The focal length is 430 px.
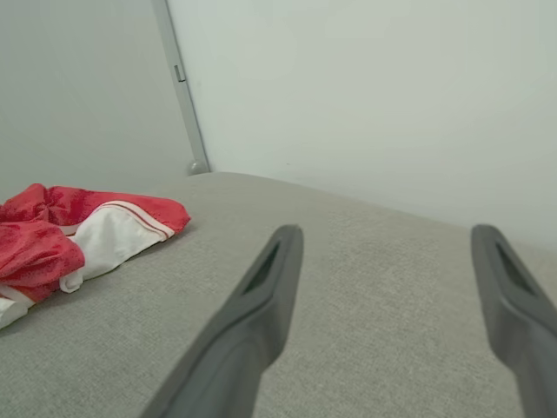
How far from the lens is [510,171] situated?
1.791 feet

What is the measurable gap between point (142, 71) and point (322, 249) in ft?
2.200

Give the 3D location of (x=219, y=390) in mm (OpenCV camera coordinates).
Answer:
(-9, 29, 70)

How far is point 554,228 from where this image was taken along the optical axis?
526 mm

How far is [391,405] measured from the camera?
264mm

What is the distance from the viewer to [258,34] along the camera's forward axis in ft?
2.621

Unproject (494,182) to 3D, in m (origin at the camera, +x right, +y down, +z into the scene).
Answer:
(0.312, -0.041, 0.570)

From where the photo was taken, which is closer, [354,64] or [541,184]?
[541,184]

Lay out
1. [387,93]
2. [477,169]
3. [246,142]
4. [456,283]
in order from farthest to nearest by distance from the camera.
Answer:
[246,142] → [387,93] → [477,169] → [456,283]

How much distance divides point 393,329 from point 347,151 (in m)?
0.480

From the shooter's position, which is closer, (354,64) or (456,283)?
(456,283)

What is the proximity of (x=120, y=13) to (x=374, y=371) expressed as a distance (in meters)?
0.845

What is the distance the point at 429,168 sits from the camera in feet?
2.109

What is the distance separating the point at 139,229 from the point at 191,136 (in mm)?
599

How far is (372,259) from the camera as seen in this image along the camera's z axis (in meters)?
0.413

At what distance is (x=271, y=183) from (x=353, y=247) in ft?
0.779

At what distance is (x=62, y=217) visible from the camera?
1.650ft

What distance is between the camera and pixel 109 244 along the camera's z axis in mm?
476

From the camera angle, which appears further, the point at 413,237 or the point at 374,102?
the point at 374,102

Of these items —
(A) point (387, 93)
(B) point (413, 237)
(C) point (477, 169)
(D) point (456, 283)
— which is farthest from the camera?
(A) point (387, 93)

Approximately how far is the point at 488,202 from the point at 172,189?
1.542 ft

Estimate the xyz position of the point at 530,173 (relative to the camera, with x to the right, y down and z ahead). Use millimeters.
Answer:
(344, -51, 526)

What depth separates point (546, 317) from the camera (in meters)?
0.068
